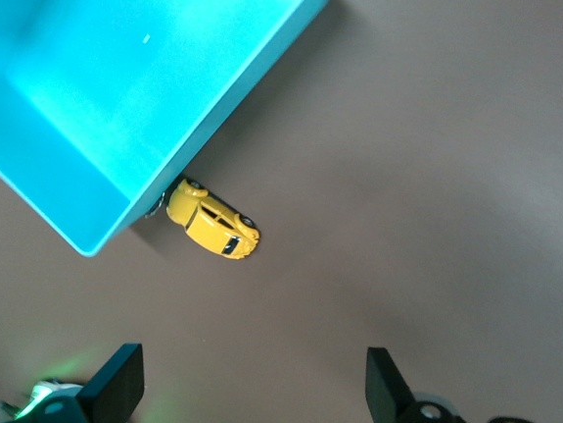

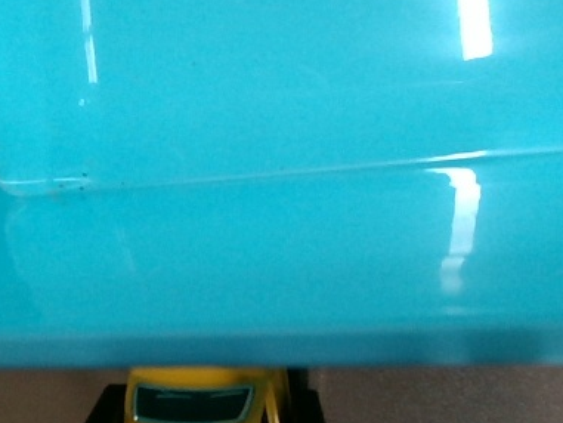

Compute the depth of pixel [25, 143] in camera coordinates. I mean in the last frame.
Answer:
16.5cm.
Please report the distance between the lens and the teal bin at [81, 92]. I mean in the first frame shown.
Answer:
41.6cm.
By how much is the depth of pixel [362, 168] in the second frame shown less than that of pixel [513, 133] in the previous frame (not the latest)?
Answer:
18.2cm.
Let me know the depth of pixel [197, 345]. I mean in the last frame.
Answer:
6.5cm.
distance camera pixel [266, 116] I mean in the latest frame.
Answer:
15.3cm.
